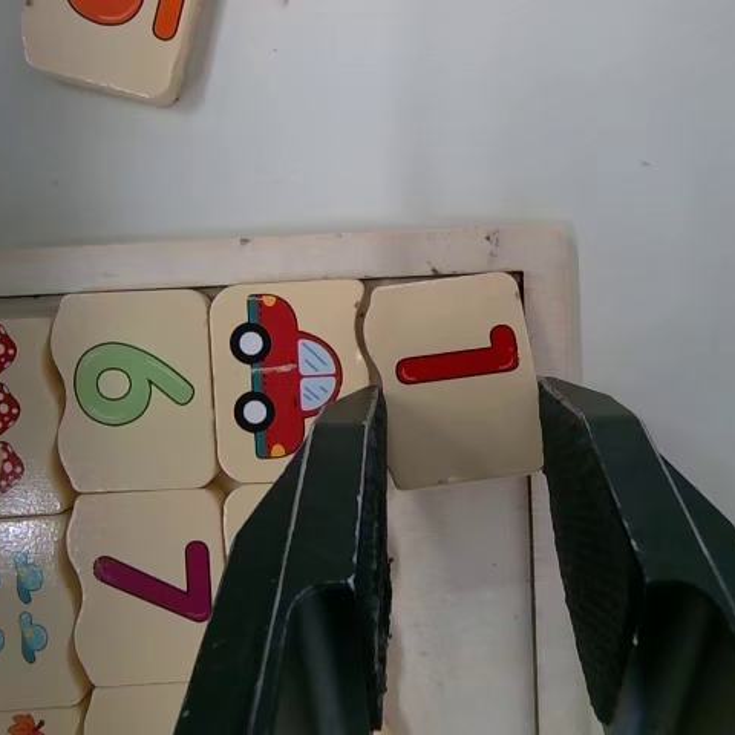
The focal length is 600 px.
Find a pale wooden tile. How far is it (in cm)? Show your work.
Pixel: (130, 351)
Opposite edges: (128, 293), (139, 489)
Size in the image = √((139 - 128)² + (489 - 293)²) = 196 px
Physical size ≈ 3.6 cm
Distance = focal length · physical size / size in the image = 600 · 3.6 / 196 = 11.0 cm
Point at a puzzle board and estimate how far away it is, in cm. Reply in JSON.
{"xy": [443, 582], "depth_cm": 11.4}
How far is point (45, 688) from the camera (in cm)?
11.2
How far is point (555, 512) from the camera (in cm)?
9.7
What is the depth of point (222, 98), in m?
0.11
